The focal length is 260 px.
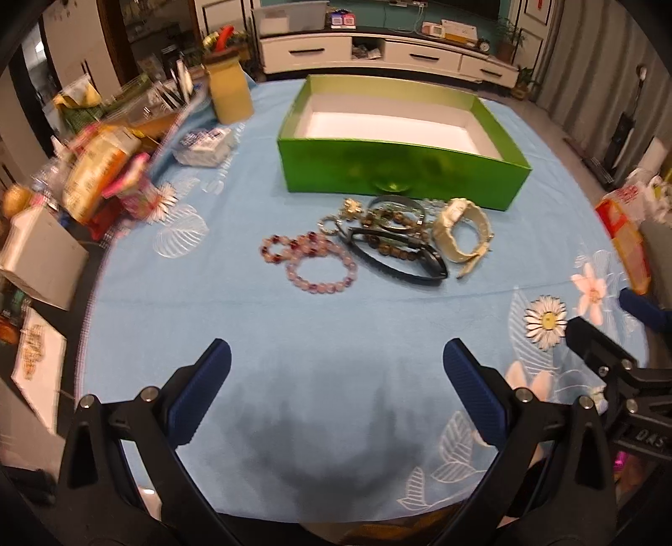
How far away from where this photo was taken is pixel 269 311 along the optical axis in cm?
21.5

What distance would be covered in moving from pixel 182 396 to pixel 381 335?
0.540 feet

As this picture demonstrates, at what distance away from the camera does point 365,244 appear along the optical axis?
0.817 feet

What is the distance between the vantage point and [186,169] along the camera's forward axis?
1.048ft

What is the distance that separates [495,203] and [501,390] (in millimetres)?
272

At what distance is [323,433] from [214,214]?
0.824 feet

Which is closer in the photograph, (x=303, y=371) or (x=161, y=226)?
(x=303, y=371)

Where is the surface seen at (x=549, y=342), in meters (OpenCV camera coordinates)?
(0.222, 0.080, 0.190)

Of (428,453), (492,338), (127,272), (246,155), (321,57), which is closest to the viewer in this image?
(428,453)

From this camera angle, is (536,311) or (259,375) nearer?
(259,375)

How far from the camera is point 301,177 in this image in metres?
0.263

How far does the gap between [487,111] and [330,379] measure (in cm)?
40.4

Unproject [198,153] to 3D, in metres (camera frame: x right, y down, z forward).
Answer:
(-0.192, -0.158, 0.300)

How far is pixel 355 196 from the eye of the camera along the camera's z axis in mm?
280

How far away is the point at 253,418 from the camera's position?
0.169 meters

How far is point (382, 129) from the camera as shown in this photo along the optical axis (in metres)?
0.354

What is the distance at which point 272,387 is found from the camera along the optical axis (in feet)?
0.599

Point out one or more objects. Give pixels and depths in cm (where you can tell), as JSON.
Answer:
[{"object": "white carton", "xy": [38, 256]}, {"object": "cream watch", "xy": [461, 231], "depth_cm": 25.8}, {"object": "black band", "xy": [392, 270]}, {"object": "yellow jar", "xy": [229, 93], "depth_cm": 33.4}, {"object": "open green box", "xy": [402, 166], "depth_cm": 24.1}]
